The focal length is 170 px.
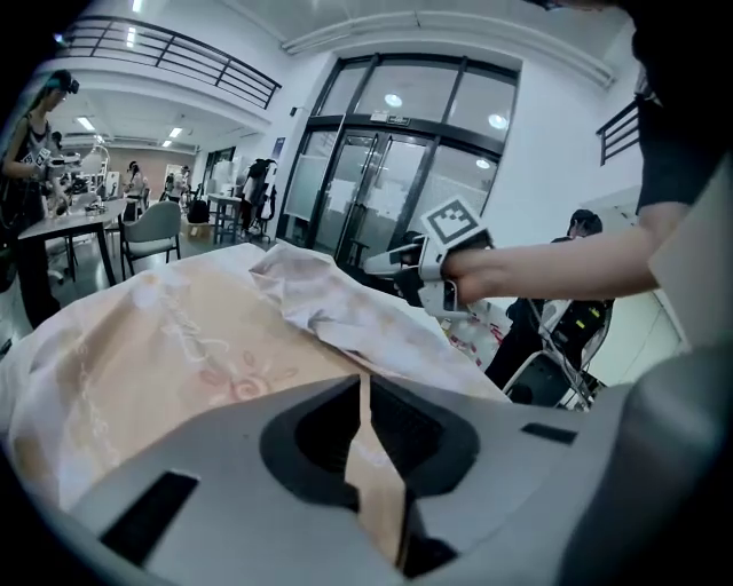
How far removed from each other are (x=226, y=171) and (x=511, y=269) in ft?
16.373

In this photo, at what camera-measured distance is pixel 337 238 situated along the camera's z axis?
2.930 m

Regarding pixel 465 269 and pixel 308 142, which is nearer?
pixel 465 269

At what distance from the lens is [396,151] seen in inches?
86.96

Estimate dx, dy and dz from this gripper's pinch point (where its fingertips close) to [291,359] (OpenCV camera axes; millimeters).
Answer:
(-110, 42, 111)

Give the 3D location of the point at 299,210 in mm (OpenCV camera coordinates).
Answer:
(-1303, -1634, 3140)

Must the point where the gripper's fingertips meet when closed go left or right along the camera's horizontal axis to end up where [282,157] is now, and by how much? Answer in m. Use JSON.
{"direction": "left", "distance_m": 1.577}

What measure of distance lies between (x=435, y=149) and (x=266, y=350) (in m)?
2.985

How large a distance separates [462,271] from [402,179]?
8.845ft

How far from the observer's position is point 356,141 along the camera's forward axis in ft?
7.807

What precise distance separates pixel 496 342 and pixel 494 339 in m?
0.057

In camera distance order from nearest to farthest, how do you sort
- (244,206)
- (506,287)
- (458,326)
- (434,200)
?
(506,287)
(458,326)
(434,200)
(244,206)

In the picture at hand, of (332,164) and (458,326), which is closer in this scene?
(458,326)

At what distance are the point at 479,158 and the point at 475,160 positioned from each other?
2.61 inches

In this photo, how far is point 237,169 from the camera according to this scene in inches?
106.81

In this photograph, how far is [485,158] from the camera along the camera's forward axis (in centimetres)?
176.3

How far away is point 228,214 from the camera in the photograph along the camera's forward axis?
238.1 centimetres

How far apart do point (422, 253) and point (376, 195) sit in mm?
2712

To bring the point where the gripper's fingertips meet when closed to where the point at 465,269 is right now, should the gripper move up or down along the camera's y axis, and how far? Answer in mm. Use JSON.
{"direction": "up", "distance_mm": 82}

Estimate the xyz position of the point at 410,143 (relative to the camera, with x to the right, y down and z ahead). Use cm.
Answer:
(68.9, -223.9, 208.7)

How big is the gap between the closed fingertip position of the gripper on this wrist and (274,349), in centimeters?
18.1

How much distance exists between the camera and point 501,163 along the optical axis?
157.2 cm

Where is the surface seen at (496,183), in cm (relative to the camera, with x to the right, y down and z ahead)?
(163.2, -134.3, 162.5)

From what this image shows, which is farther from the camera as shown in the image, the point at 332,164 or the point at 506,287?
the point at 332,164

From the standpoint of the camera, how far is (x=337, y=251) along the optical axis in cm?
294.5

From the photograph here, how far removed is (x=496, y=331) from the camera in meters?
1.512

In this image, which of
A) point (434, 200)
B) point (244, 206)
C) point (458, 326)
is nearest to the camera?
point (458, 326)
